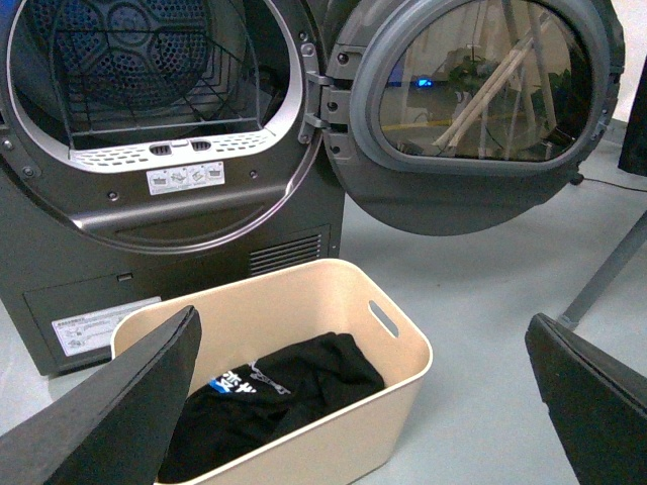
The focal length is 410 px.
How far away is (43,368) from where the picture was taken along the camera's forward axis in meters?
0.651

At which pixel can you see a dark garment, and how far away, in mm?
(284, 390), 621 mm

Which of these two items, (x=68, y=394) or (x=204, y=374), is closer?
(x=68, y=394)

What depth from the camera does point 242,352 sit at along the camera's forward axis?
0.647 meters

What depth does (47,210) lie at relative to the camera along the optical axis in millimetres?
552

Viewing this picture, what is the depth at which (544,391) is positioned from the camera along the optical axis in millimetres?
94

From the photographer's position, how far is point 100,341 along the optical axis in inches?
26.37

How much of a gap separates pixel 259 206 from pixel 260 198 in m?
0.015

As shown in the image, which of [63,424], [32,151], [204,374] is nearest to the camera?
[63,424]

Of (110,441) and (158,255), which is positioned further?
(158,255)

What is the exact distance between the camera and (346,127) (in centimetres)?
64.1

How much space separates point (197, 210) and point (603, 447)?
2.084 feet

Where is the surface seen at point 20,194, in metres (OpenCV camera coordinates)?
(-0.395, -0.071, 0.522)

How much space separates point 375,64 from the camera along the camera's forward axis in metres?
0.564

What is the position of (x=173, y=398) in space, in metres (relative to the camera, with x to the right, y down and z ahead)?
(-0.033, 0.033, 0.087)

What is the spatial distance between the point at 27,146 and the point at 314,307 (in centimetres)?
46.7

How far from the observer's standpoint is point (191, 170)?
634mm

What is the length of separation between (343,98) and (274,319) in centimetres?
36.2
